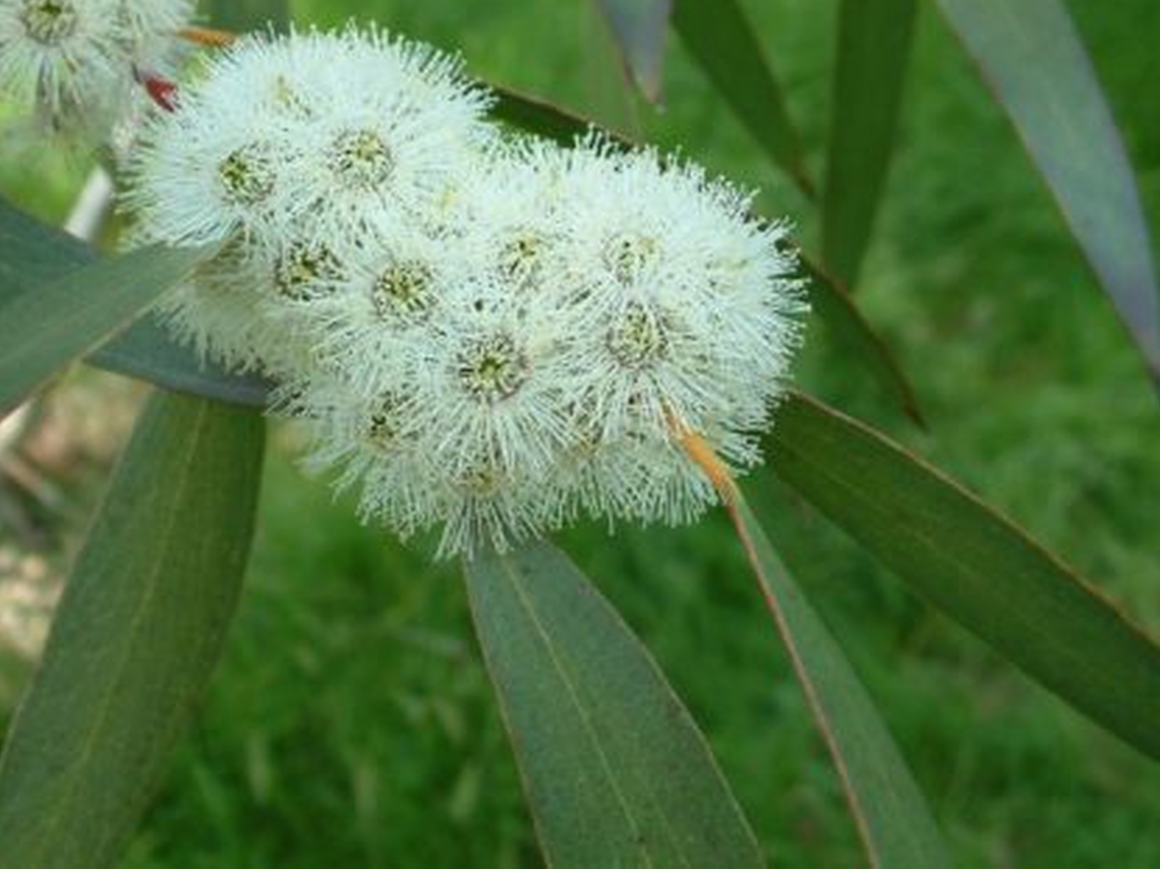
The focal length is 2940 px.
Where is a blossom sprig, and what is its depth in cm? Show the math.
Location: (462, 291)
Edges: (143, 135), (758, 431)
Apparent span = √((758 - 143)² + (431 - 135)²) = 683 px
Real span ≈ 6.5 cm
Depth = focal length · real span / apparent span = 2940 · 6.5 / 683 = 28.0 cm
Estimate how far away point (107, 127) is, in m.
0.32
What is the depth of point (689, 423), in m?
0.28
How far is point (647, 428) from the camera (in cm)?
27.4
